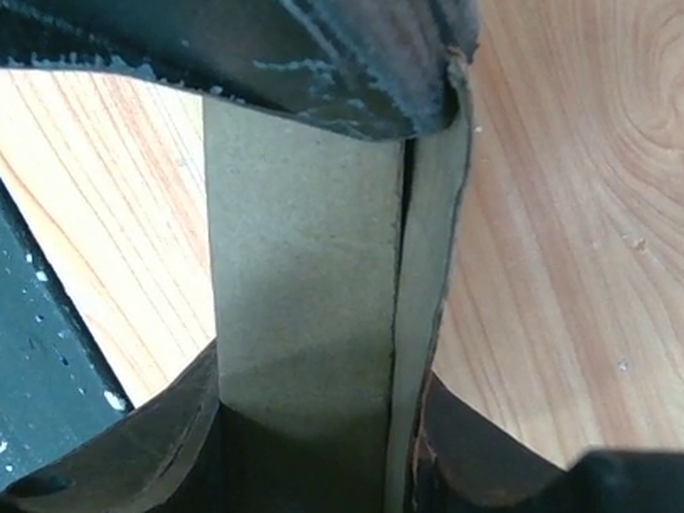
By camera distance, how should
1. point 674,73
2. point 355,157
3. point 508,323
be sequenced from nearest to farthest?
1. point 355,157
2. point 674,73
3. point 508,323

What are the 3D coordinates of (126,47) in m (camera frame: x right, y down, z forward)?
(-0.017, -0.017, 0.058)

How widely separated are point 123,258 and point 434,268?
13.4cm

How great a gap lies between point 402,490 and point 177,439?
2.8 cm

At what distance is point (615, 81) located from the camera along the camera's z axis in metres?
0.16

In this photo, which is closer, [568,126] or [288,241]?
[288,241]

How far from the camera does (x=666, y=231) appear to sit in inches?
6.79

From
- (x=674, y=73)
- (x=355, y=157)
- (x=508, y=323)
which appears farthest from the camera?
(x=508, y=323)

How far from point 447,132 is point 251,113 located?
0.073 ft

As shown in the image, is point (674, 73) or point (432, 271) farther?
point (674, 73)

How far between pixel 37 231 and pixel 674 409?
0.577ft

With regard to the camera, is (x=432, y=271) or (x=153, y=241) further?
(x=153, y=241)

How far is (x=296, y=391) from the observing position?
93 millimetres

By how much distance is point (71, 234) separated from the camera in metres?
0.20

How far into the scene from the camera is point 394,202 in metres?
0.08

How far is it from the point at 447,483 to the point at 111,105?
0.14 meters

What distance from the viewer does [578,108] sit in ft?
0.54

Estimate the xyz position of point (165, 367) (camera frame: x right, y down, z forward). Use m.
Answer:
(-0.051, 0.032, 0.206)

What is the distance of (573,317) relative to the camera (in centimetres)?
18.3

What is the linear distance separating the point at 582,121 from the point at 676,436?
0.09 m

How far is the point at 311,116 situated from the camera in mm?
68

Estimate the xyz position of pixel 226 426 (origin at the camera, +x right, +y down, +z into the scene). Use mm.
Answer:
(-16, 24, 99)

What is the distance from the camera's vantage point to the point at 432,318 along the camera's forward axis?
0.08 meters
